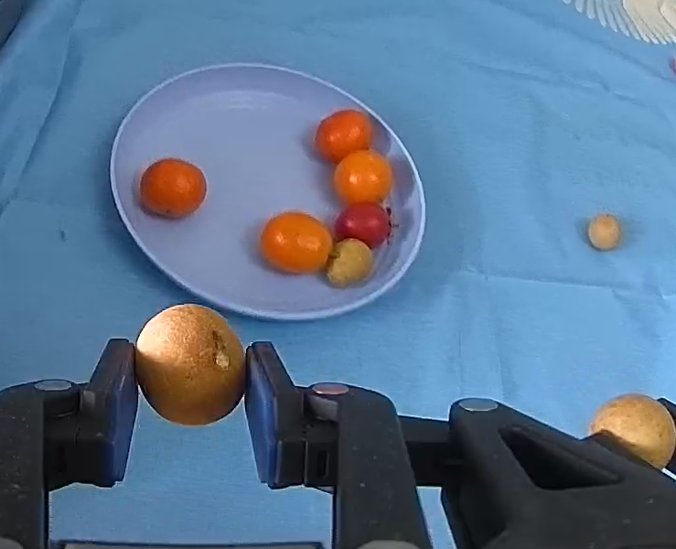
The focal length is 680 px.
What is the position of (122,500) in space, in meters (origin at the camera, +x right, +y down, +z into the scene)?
(-0.098, 0.110, 0.301)

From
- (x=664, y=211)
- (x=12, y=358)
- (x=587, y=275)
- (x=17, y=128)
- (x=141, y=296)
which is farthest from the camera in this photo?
(x=664, y=211)

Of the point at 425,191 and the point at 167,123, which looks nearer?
the point at 167,123

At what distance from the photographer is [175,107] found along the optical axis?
16.54 inches

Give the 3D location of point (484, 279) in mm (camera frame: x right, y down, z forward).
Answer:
(95, 5, 434)

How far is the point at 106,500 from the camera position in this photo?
0.299 metres

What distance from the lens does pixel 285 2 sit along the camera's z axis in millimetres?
526

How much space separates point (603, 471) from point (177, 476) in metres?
0.270

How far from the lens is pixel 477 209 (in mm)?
465

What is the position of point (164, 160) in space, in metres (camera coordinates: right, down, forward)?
(-0.097, -0.064, 0.370)

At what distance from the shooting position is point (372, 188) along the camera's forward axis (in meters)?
0.413

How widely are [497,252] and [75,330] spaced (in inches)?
10.69

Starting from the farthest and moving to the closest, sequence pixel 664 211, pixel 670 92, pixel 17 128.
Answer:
pixel 670 92 → pixel 664 211 → pixel 17 128

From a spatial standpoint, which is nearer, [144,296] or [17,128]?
[144,296]

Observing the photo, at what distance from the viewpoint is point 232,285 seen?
37.5 cm

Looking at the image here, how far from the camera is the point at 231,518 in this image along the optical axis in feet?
1.033

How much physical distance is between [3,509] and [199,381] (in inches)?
2.72

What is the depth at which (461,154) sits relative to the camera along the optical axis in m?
0.491

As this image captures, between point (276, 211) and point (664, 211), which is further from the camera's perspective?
point (664, 211)

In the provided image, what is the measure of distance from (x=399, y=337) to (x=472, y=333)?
49 millimetres

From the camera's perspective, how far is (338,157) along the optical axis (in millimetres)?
432

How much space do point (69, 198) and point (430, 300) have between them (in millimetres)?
225

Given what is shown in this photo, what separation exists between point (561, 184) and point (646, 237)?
0.083 m
